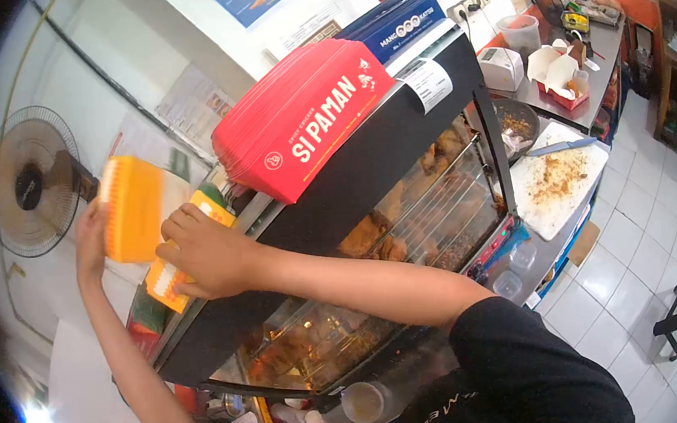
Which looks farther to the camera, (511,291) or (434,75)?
(511,291)

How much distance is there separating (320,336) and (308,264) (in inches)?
14.51

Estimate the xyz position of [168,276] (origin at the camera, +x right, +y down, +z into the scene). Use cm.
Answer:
(-23.6, 9.0, 28.5)

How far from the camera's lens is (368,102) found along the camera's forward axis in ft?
0.81

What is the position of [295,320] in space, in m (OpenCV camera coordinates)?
(-0.099, 0.244, 0.528)

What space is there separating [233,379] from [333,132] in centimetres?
68.0

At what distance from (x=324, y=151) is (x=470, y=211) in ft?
1.89

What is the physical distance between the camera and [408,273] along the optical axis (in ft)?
0.88

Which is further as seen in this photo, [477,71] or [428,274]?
[477,71]

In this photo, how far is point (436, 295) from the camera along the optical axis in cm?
25.4

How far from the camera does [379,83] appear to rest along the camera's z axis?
0.24 metres

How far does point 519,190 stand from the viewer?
2.364 ft

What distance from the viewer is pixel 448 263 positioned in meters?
0.65

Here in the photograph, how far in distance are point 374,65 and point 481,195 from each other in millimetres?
583

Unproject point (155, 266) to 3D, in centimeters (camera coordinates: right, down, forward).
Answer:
(-26.0, 7.8, 28.4)

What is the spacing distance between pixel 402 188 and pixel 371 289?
0.25 metres

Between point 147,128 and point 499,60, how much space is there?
1512mm

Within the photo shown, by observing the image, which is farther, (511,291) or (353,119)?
(511,291)

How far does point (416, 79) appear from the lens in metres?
0.28

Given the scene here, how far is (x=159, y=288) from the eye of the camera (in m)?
0.27

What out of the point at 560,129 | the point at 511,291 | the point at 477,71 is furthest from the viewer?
the point at 560,129

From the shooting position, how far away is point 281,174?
0.23m

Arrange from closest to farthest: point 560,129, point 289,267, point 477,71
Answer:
point 289,267, point 477,71, point 560,129
